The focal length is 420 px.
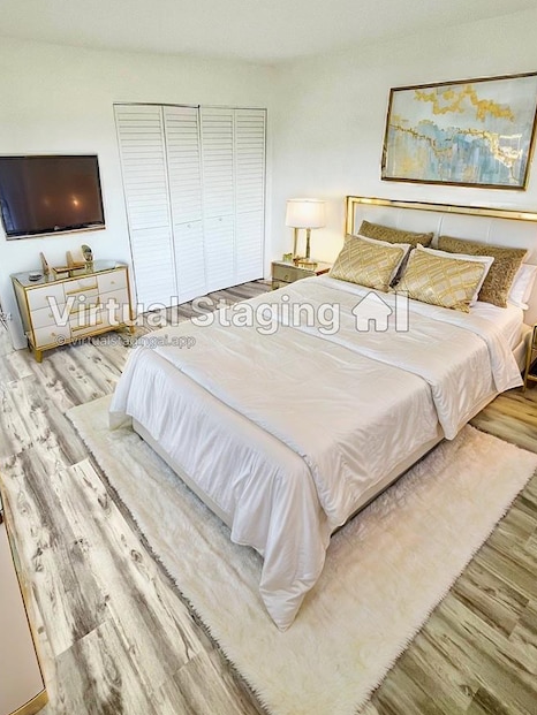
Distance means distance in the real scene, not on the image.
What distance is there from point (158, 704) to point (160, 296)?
11.8ft

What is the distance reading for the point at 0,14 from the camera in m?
2.23

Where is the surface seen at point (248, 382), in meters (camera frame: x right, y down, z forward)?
(-0.11, 0.12, 2.15)

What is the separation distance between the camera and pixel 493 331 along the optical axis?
276cm

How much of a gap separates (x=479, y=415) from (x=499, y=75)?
238 cm

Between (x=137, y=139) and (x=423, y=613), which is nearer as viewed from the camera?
(x=423, y=613)

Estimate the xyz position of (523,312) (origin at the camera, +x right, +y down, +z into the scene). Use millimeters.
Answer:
(1842, -353, 3210)

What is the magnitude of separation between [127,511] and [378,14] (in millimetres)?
3402

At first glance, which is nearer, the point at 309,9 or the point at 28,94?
the point at 309,9

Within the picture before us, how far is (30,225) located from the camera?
3.33 metres

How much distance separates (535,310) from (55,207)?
13.0 ft

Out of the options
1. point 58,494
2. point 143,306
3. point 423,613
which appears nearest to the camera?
point 423,613

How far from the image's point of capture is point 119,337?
391 cm

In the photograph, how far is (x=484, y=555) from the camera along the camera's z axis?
2.07 metres

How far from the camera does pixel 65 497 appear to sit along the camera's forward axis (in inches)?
88.1

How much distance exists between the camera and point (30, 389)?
310cm

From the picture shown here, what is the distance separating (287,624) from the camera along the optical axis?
1.72m

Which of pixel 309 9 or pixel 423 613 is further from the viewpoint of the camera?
pixel 309 9

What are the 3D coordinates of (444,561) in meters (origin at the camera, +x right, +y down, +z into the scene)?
(0.76, 0.88, 2.02)

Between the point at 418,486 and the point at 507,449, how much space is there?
0.70 meters

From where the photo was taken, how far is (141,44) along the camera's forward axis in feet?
10.1

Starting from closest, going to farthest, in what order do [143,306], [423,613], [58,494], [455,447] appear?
[423,613], [58,494], [455,447], [143,306]

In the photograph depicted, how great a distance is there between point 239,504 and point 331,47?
3.79 m
